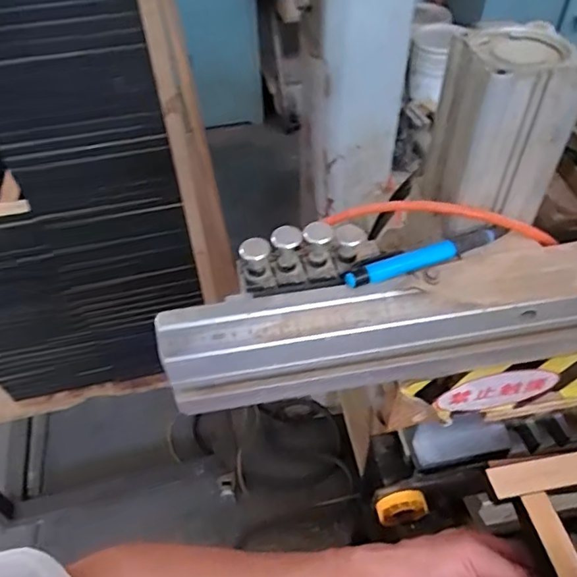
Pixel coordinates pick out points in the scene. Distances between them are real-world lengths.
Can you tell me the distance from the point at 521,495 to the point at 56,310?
681 millimetres

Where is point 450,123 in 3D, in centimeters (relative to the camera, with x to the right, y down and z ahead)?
(10.9, -11.1, 34.9)

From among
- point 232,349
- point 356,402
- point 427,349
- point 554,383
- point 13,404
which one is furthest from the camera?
point 356,402

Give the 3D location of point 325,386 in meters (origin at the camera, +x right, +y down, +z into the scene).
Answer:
(0.027, 0.071, 0.379)

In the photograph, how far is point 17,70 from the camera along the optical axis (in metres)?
0.540

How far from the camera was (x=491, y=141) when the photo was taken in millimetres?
320

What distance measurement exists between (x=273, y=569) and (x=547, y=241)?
32.6cm

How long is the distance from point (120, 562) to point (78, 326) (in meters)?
0.532

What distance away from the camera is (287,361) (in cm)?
35.0

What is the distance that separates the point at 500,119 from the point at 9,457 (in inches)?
71.17

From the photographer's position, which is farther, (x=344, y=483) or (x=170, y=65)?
(x=344, y=483)

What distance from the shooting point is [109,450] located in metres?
1.707

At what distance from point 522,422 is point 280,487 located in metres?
1.133

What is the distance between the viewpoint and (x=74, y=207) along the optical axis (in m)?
0.679

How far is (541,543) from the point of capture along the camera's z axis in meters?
0.455

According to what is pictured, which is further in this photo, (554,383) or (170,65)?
(170,65)

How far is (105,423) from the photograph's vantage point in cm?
168.3

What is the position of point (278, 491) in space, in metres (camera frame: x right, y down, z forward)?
(-0.028, 0.604, 1.546)

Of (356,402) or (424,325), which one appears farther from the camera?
(356,402)

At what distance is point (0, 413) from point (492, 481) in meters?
0.875

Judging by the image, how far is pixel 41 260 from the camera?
725mm

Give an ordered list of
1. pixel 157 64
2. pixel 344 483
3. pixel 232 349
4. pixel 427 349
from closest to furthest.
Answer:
pixel 232 349 < pixel 427 349 < pixel 157 64 < pixel 344 483

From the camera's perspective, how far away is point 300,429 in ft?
5.481
